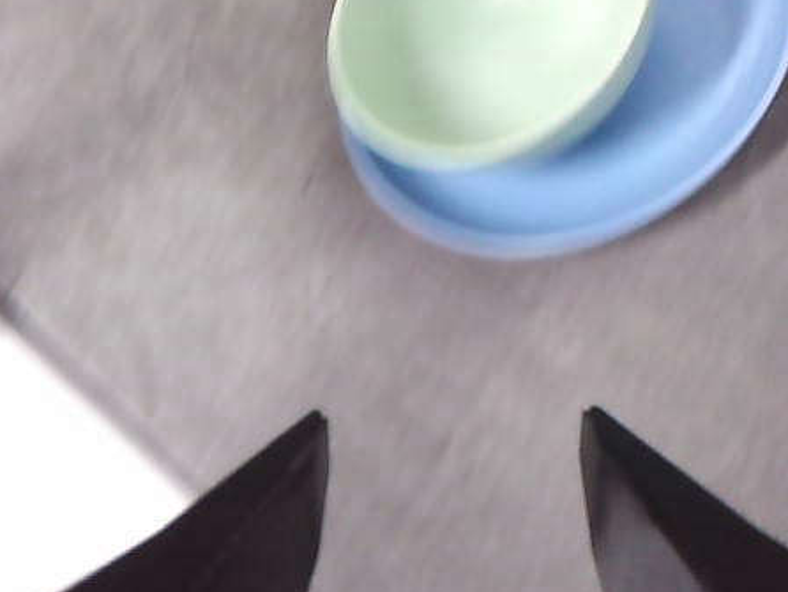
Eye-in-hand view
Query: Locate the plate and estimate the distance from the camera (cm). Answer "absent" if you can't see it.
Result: x=718, y=53, 31.8 centimeters
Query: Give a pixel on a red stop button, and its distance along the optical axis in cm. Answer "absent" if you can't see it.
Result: absent
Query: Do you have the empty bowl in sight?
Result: yes
